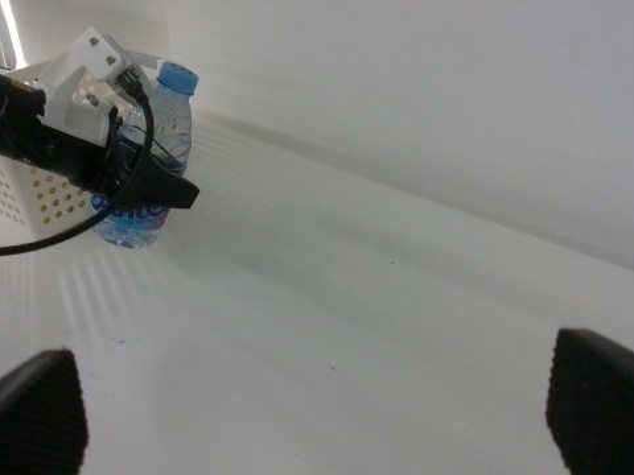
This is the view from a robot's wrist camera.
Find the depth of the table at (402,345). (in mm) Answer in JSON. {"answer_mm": 542}
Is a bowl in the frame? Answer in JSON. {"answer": false}
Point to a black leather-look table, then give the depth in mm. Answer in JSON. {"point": null, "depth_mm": null}
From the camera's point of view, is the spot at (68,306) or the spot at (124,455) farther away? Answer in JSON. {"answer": "spot at (68,306)"}
